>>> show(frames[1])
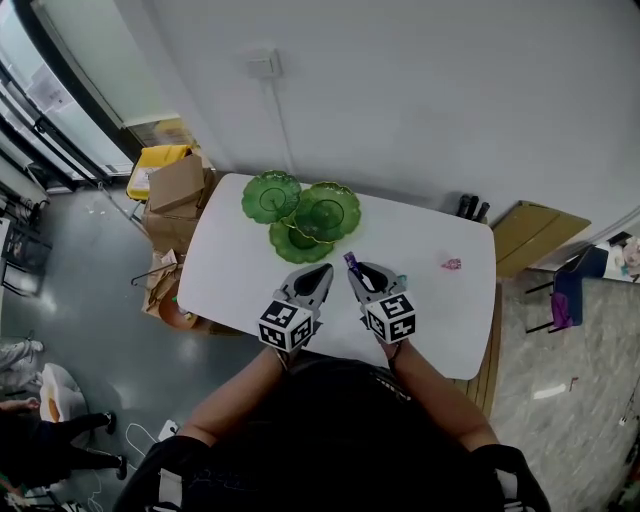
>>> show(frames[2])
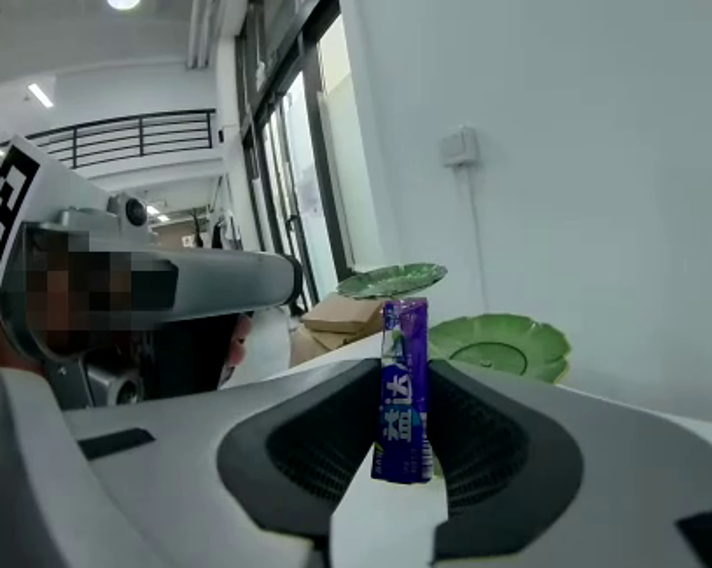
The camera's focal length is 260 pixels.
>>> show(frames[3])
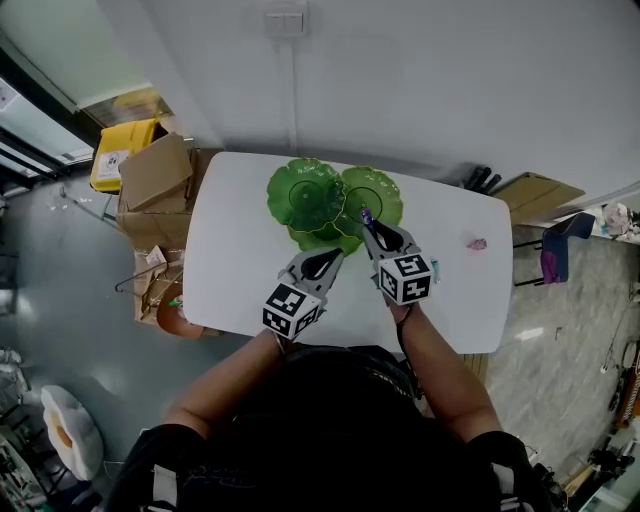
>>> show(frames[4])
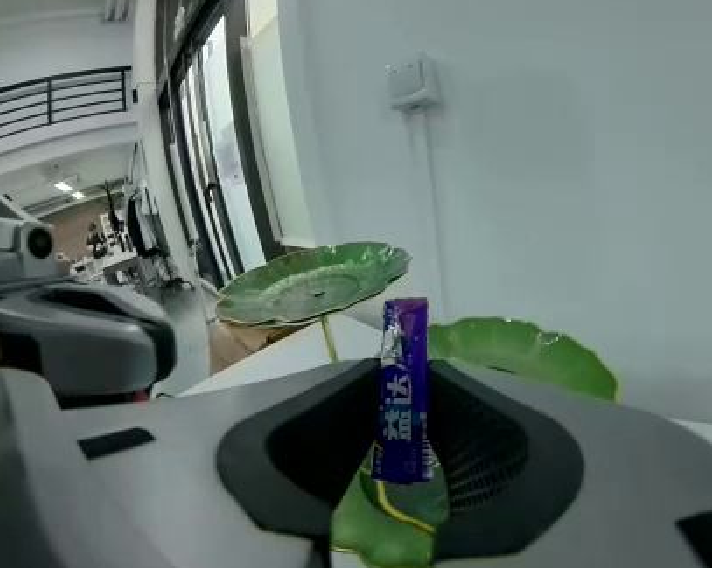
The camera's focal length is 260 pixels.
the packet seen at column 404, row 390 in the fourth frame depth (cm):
10.6
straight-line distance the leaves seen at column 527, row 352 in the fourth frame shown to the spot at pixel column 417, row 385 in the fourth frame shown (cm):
17.7
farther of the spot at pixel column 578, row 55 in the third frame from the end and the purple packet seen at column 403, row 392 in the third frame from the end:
spot at pixel column 578, row 55 in the third frame from the end
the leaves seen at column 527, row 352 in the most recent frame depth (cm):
21.8
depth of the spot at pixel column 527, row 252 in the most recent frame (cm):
38.3
